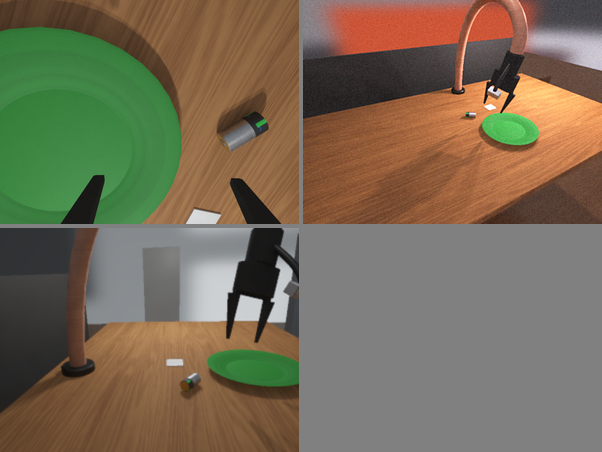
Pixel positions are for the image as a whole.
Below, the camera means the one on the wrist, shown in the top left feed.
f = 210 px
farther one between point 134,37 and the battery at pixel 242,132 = battery at pixel 242,132
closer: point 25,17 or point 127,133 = point 25,17
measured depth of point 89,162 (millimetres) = 222
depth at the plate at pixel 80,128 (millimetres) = 208
